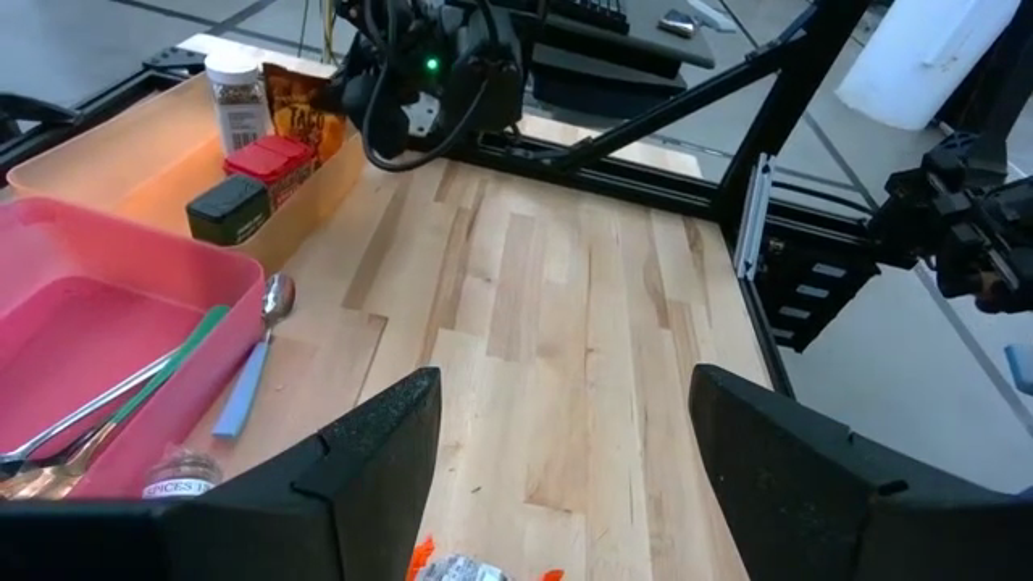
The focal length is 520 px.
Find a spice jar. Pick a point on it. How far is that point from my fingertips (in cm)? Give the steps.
Where the fingertips would meet: pixel (569, 386), depth ≈ 11.0 cm
Spice jar: pixel (242, 112), depth ≈ 50.6 cm
Forward = object depth - fingertip depth = 50.6 - 11.0 = 39.6 cm
Right of the fingertips ≈ -28.1 cm
Down from the fingertips ≈ -19.7 cm
Total distance = sqrt(forward^2 + right^2 + down^2) = sqrt(39.6^2 + (-28.1)^2 + (-19.7)^2) = 52.4 cm
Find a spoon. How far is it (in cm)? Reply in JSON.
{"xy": [278, 300], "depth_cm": 42.2}
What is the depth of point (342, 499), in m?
0.06
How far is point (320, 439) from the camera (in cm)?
7.2
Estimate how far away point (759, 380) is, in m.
0.50
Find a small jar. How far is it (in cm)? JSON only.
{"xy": [184, 476], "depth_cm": 28.8}
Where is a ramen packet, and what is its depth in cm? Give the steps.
Pixel: (307, 123)
Opposite edges: (287, 69), (324, 161)
Size in pixels = sqrt((324 - 287)^2 + (161 - 69)^2) = 99 px
Actual size ≈ 9.5 cm
Depth = focal length * actual size / size in pixels = 520 * 9.5 / 99 = 49.9 cm
